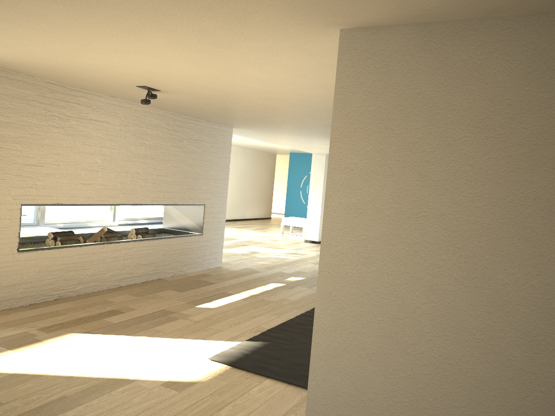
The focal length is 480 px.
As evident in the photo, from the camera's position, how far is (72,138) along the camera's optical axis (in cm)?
440

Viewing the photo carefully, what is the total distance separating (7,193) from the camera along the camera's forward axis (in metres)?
3.90

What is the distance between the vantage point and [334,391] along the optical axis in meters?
2.15

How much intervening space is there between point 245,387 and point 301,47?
1.98 meters

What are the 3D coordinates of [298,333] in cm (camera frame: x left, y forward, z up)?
(-17, 399, -109)

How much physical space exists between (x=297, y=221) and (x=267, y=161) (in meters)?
4.94

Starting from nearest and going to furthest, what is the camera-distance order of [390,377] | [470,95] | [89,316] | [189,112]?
[470,95] < [390,377] < [89,316] < [189,112]

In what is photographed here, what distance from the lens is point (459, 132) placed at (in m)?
1.91

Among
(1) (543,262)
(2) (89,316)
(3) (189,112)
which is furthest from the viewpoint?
(3) (189,112)

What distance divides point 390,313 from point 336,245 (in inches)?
14.6

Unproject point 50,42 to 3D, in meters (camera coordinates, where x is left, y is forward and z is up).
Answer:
(1.34, 2.84, 0.94)

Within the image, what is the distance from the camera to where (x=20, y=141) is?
156 inches

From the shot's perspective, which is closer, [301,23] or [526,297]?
[526,297]

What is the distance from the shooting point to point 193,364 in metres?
3.17

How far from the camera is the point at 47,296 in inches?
171

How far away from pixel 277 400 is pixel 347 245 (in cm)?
118

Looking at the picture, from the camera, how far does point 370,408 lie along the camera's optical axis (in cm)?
208

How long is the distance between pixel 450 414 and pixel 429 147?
1078 millimetres

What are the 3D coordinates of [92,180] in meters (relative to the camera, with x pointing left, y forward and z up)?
(1.79, 4.65, 0.21)

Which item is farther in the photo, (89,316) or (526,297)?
(89,316)

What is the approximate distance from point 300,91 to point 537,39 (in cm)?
206

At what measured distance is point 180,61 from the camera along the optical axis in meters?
3.03
